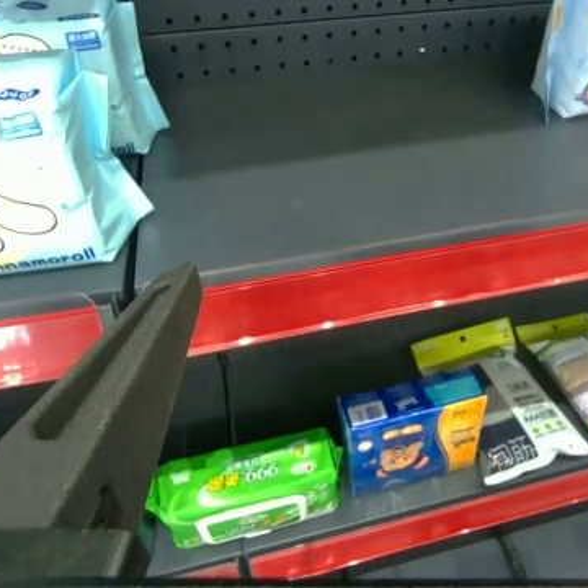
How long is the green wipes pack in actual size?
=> Approximately 19.4 centimetres.
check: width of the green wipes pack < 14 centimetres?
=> Yes.
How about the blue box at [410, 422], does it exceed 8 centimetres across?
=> Yes.
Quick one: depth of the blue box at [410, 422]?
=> Approximately 57.7 centimetres.
